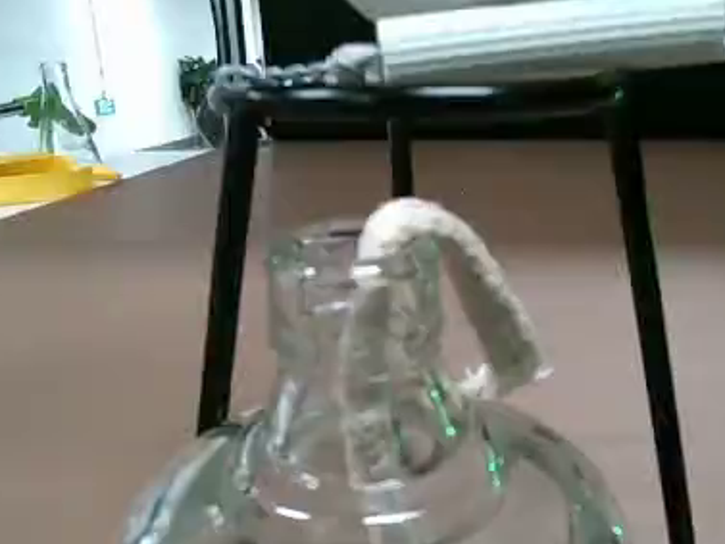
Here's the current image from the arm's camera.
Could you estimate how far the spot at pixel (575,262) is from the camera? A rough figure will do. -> About 50 cm.
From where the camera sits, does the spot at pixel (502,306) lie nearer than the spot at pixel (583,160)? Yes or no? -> Yes.
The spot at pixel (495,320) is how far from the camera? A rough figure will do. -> About 12 cm.
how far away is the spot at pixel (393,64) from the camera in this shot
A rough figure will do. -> About 12 cm.
